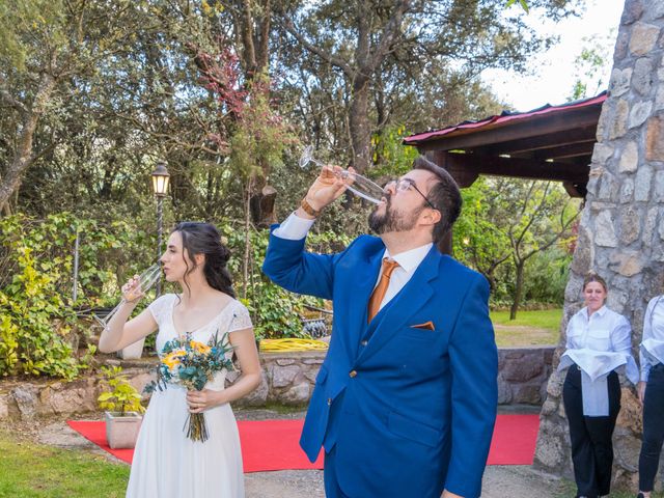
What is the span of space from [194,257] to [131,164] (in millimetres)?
9940

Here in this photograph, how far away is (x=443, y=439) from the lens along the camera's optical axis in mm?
2314

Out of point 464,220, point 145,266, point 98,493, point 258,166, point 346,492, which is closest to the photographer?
point 346,492

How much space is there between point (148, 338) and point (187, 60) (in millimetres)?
5631

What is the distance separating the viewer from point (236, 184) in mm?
13688

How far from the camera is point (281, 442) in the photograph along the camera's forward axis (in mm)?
6738

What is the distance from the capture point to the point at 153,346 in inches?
336

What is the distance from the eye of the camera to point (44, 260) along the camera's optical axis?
788 centimetres

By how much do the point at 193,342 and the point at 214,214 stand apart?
1043 cm

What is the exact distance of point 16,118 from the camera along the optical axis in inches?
458

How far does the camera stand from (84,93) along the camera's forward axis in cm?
1136

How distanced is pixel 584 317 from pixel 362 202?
8424mm

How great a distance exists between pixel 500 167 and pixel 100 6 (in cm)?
635

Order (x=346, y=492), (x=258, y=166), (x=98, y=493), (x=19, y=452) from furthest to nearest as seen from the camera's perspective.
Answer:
(x=258, y=166), (x=19, y=452), (x=98, y=493), (x=346, y=492)

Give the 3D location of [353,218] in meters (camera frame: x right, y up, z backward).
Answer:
(0.36, 0.51, -13.09)

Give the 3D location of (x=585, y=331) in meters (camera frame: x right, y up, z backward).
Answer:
(1.74, -0.56, -5.36)

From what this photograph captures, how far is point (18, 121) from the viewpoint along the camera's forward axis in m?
11.7

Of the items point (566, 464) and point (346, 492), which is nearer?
point (346, 492)

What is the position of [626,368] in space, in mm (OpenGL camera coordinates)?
(1971, -803, -5250)

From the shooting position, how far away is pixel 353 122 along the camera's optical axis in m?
15.0

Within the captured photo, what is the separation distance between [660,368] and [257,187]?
8267 mm

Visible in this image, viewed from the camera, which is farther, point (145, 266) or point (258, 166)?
point (258, 166)

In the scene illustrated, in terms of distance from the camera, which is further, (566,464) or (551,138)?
(551,138)
